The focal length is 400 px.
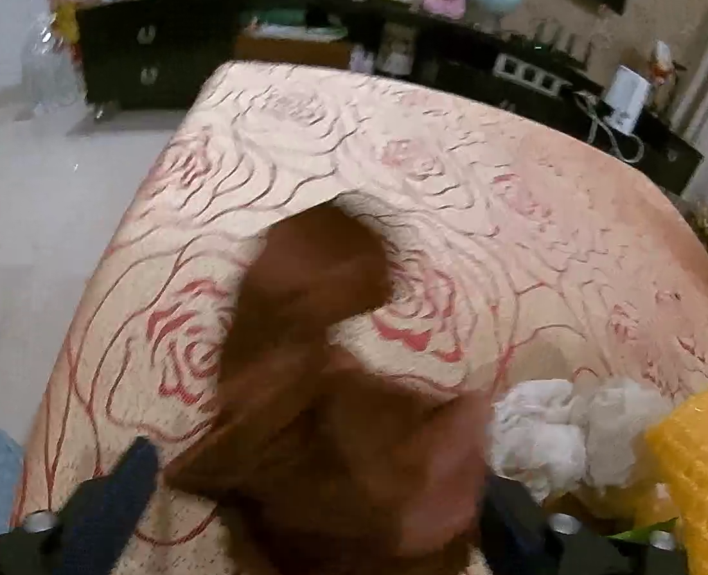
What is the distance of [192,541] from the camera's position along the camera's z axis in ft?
0.326

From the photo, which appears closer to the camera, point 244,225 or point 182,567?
point 182,567

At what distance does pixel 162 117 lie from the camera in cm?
113.5

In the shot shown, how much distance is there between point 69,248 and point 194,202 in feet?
2.318

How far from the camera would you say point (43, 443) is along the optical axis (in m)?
0.104

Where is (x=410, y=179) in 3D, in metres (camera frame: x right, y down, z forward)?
(0.041, -0.077, 0.276)

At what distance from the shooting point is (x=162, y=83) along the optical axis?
3.385 ft

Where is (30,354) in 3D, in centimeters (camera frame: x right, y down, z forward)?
(-55.5, 9.9, 51.3)

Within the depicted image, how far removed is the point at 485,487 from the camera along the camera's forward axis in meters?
0.086

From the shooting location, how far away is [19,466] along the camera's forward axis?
0.174m

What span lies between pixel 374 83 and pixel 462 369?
38.2 cm

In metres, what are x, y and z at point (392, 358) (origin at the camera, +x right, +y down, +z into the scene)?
(0.017, 0.030, 0.167)

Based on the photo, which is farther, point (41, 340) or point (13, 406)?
point (41, 340)

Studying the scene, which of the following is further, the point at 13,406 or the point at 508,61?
the point at 508,61

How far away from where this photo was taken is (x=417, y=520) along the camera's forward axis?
0.075 meters

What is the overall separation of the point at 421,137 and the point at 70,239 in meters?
0.773

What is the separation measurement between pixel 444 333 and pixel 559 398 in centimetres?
6.5

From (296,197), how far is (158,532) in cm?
19.0

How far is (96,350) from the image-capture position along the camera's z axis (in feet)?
0.449

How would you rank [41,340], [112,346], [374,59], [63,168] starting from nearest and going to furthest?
[112,346], [41,340], [63,168], [374,59]

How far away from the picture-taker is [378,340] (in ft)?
0.564

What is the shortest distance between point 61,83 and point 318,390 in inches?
69.74

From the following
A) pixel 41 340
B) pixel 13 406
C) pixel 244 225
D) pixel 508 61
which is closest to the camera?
pixel 244 225
